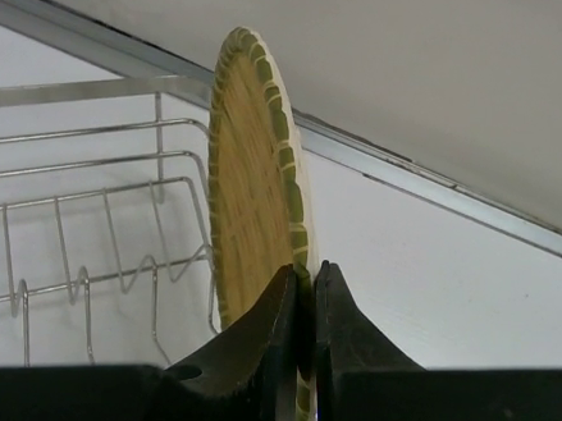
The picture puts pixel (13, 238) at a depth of 35.1 cm.
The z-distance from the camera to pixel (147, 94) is 42.5 cm.
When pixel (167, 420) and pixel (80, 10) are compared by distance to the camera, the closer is pixel (167, 420).
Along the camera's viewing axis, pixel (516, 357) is 37.7 cm out.
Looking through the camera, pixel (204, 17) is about 41.6 cm away.
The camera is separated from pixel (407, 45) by 36.9 cm.
